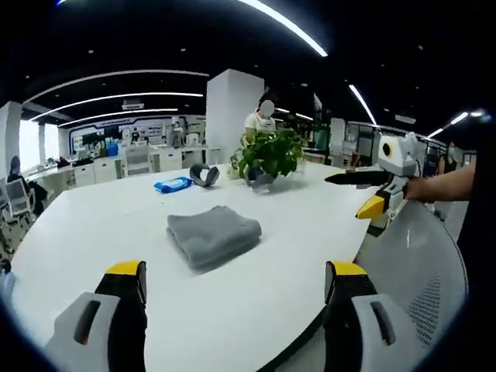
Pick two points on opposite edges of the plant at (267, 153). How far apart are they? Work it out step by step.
Actual span: about 37.3 cm
Endpoints: (234, 153), (302, 153)
Span in the image = 302 - 234 = 68 px
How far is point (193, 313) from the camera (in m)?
0.185
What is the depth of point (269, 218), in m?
0.500
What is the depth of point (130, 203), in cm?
55.1
